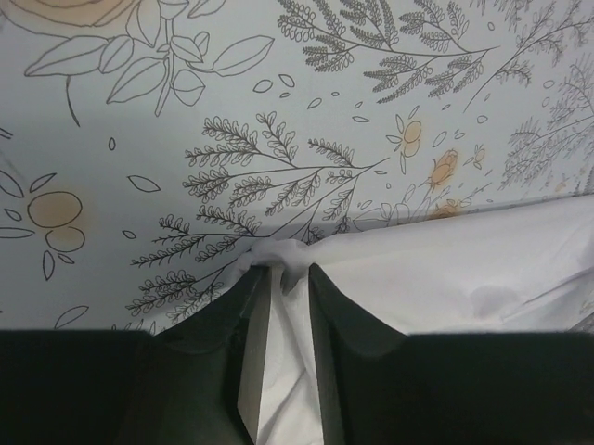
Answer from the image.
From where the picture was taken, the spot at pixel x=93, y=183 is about 4 inches away.
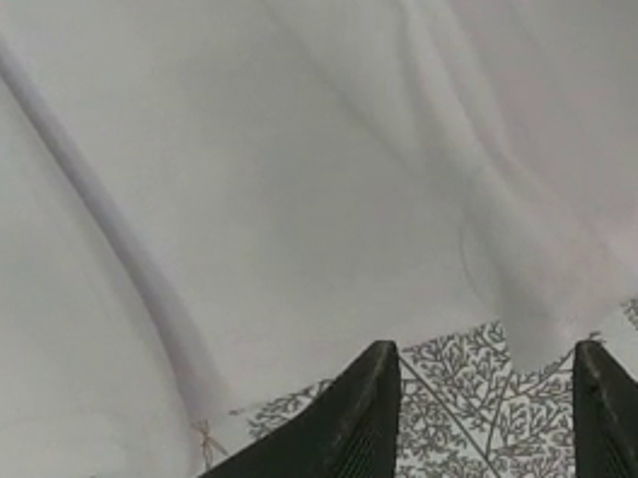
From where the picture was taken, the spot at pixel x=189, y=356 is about 9 inches away.
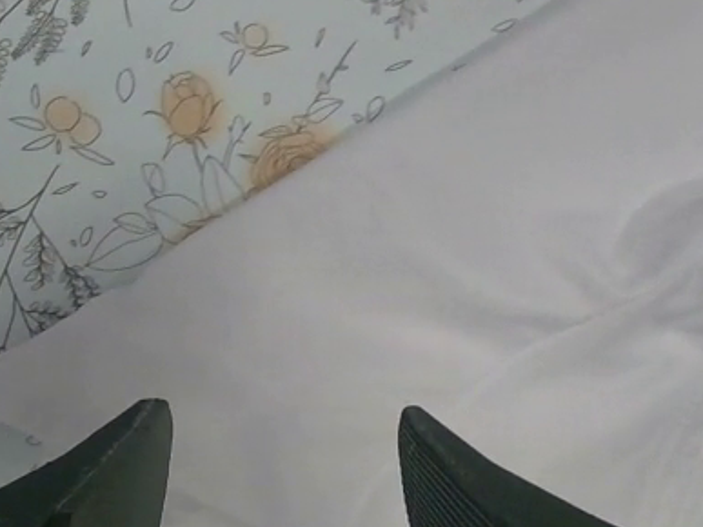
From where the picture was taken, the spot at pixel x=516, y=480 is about 4 inches away.
